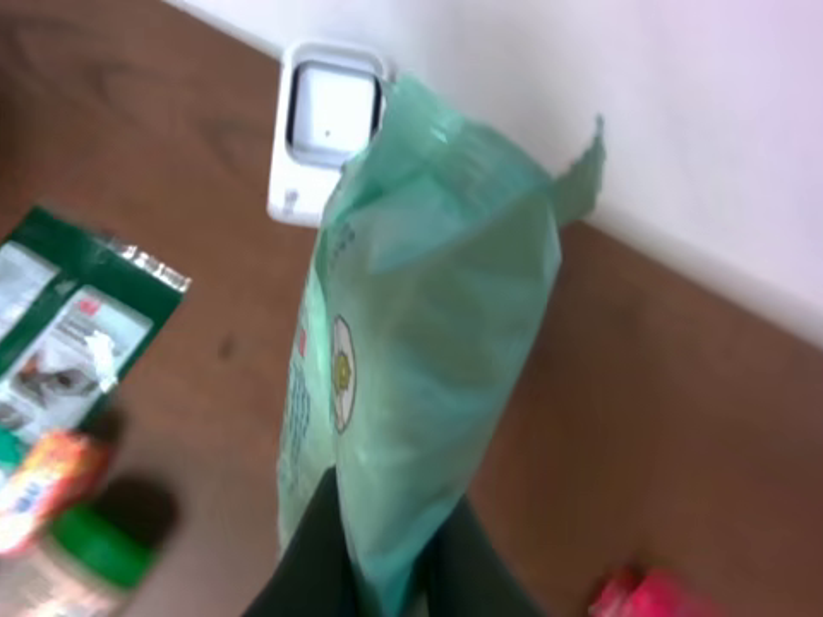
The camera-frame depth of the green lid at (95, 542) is 13.6 in.
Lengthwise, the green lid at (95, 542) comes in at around 2.5 in.
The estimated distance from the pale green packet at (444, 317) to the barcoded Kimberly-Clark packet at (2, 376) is 16.7 in.
